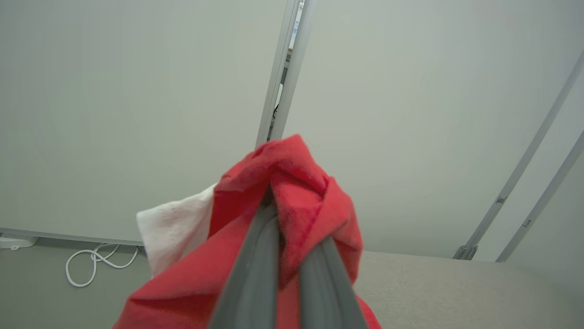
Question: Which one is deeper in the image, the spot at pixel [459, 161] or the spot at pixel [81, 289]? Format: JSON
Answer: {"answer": "spot at pixel [459, 161]"}

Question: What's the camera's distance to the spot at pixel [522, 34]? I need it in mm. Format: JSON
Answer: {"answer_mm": 688}

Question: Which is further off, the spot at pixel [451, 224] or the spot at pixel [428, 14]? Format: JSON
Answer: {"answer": "spot at pixel [451, 224]"}

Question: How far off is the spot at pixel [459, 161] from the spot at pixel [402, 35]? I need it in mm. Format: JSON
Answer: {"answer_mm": 556}

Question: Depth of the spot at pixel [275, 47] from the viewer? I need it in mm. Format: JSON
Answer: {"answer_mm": 598}

